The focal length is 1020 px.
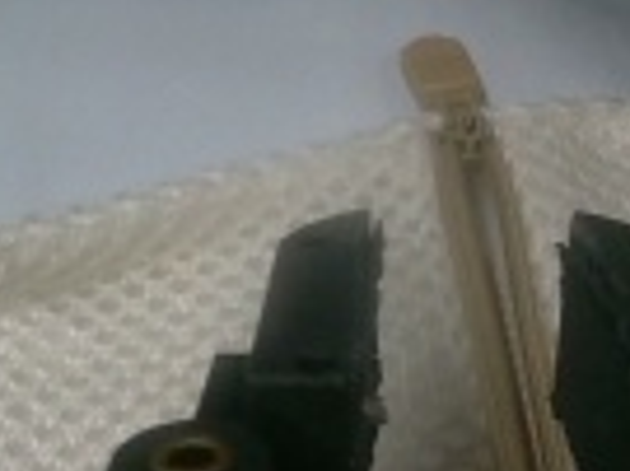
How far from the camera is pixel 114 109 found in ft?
0.531

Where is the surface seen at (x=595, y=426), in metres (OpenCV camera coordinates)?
(0.023, 0.016, 0.081)

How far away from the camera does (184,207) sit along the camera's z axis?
142 mm

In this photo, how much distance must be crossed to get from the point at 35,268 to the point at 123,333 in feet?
0.049

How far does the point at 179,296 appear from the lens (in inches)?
5.46

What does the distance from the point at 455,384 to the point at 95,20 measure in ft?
0.284

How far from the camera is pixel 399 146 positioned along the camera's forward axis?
0.149 meters

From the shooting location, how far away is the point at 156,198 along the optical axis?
142 mm

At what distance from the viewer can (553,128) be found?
148 mm

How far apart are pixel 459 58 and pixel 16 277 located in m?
0.075

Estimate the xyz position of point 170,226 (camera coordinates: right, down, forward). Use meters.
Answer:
(-0.020, -0.001, 0.141)

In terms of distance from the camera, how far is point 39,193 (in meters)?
0.155

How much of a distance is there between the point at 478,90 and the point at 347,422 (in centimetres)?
9.5

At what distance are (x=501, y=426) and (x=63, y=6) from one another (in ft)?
0.332

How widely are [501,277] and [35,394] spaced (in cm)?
6.4

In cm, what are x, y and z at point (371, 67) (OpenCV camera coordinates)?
(0.9, -2.7, 16.2)

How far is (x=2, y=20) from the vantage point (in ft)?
0.564

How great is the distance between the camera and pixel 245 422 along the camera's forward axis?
75 millimetres
